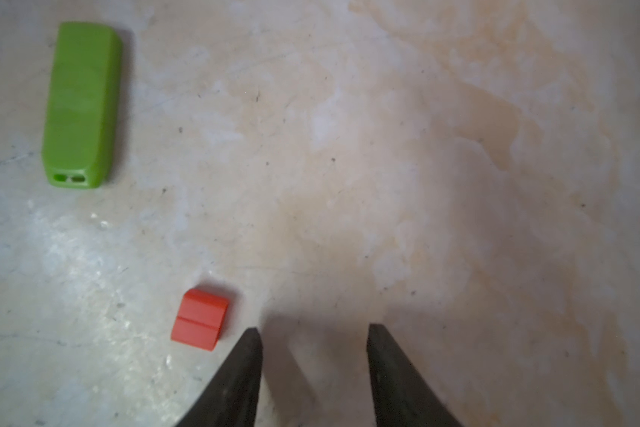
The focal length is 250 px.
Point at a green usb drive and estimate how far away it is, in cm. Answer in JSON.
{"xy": [77, 151], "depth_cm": 9.1}
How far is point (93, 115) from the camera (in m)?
0.09
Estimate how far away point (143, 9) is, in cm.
10.6
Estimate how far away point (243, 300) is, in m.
0.10
